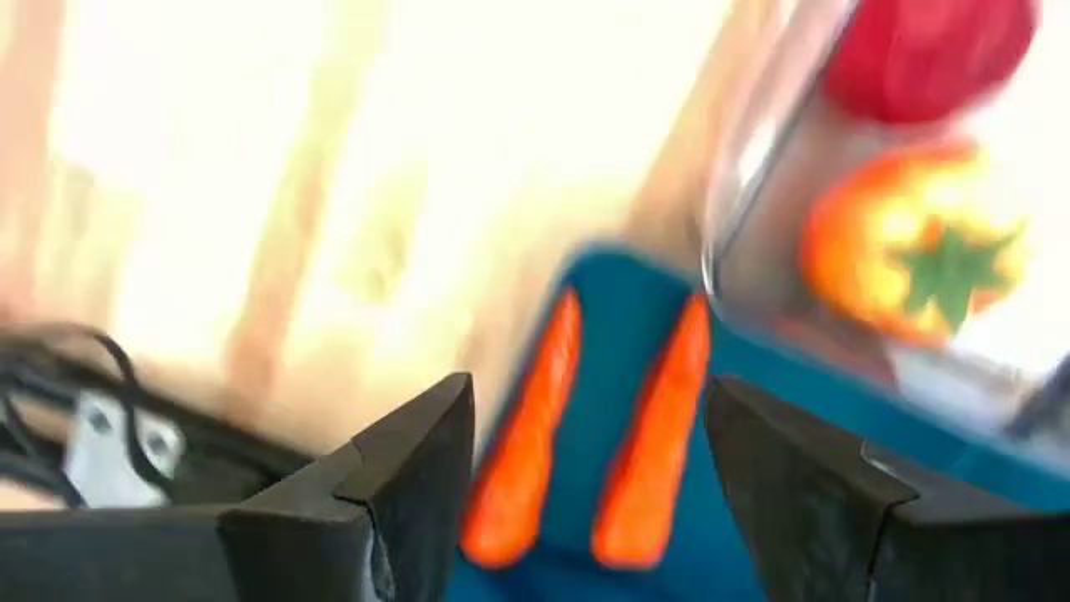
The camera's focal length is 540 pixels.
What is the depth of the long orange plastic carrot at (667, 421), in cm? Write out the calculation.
True size ≈ 14.5 cm
Edge pixels: (619, 568), (706, 306)
Size in the image = √((706 - 619)² + (568 - 306)²) = 276 px
Distance = focal length · true size / size in the image = 540 · 14.5 / 276 = 28.4 cm
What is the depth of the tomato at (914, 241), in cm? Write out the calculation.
True size ≈ 6.8 cm
Edge pixels: (860, 170), (970, 315)
Size in the image = √((970 - 860)² + (315 - 170)²) = 182 px
Distance = focal length · true size / size in the image = 540 · 6.8 / 182 = 20.2 cm
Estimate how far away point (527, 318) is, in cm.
27.9
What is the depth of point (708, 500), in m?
0.31
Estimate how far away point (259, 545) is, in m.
0.04
